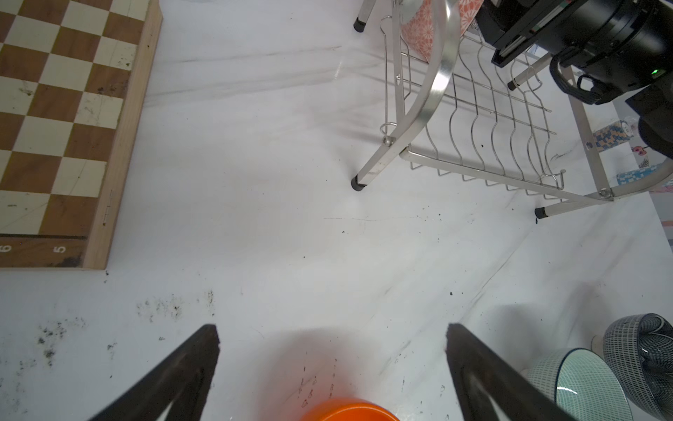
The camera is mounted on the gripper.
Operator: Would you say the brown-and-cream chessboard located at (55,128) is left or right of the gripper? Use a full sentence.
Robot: The side of the gripper that the brown-and-cream chessboard located at (55,128) is on is the left.
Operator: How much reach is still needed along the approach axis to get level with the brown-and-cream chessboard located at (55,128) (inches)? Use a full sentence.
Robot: The remaining forward travel before the fingers are even with the brown-and-cream chessboard located at (55,128) is 4.3 inches.
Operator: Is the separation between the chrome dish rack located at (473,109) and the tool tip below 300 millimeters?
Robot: no
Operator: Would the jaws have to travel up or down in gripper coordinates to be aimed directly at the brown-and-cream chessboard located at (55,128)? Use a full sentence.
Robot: In the gripper's frame, the vertical direction toward the brown-and-cream chessboard located at (55,128) is up.
